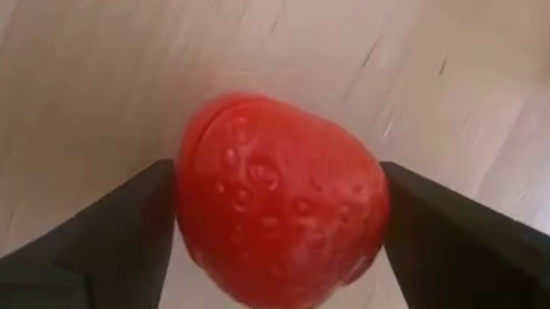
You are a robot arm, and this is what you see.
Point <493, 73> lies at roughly 14.2 cm from the camera.
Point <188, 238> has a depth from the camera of 9.6 cm.
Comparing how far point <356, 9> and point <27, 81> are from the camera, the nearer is point <27, 81>.
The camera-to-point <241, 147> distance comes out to 8.9 cm.
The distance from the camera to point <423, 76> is 13.2 cm.
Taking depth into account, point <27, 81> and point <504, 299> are 9.6 cm apart.
